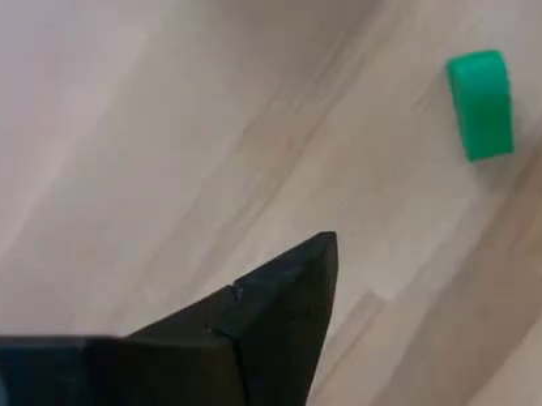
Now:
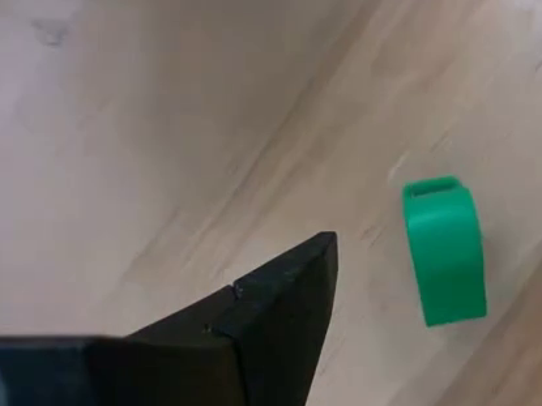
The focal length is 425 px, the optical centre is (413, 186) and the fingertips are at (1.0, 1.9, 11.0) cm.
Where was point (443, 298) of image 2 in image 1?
[480, 137]
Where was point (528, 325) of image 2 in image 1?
out of view
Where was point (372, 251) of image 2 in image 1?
[424, 114]
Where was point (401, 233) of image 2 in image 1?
[446, 94]
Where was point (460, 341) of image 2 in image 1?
[489, 192]
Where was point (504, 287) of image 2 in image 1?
[527, 136]
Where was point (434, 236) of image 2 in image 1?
[475, 75]
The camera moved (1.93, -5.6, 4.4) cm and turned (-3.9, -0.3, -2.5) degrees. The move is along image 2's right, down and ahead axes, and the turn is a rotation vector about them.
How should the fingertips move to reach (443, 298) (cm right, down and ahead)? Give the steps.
Same point in image 1: (480, 137)
Lens distortion: small
With the camera's turn undone = (480, 137) rotated by (3.9, 0.3, 2.5) degrees = (486, 110)
Disparity in y = 110 − 298 = -188 px
Pixels from centre = 110 − 186 = -76 px
Depth = (focal length × move down − pixels from centre × move ahead) ÷ disparity = (425 × (-5.6) − (-76) × 4.4) ÷ (-188) = (-2380 − (-334.4)) ÷ (-188) = -2045.6 ÷ (-188) = 10.9 cm
Right of the camera = (x − centre x) × depth ÷ focal length = (443 − 413) × 10.9 ÷ 425 = 0.8 cm
Down from the camera = (y − centre y) × depth ÷ focal length = (298 − 186) × 10.9 ÷ 425 = 2.9 cm
Offset = (right, down, depth) − fingertips = (0.8, 2.9, 10.9) − (1.0, 1.9, 11.0) = (-0.2, 1.0, -0.1) cm
Between the fingers? yes
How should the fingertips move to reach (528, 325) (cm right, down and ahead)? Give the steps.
Same point in image 1: out of view, so can't triangulate
Estimated depth ≈ 13.2 cm
Right of the camera = (x − centre x) × depth ÷ focal length = (528 − 413) × 13.2 ÷ 425 = 3.6 cm
Down from the camera = (y − centre y) × depth ÷ focal length = (325 − 186) × 13.2 ÷ 425 = 4.3 cm
Offset = (right, down, depth) − fingertips = (3.6, 4.3, 13.2) − (1.0, 1.9, 11.0) = (2.6, 2.4, 2.2) cm
Between the fingers? no
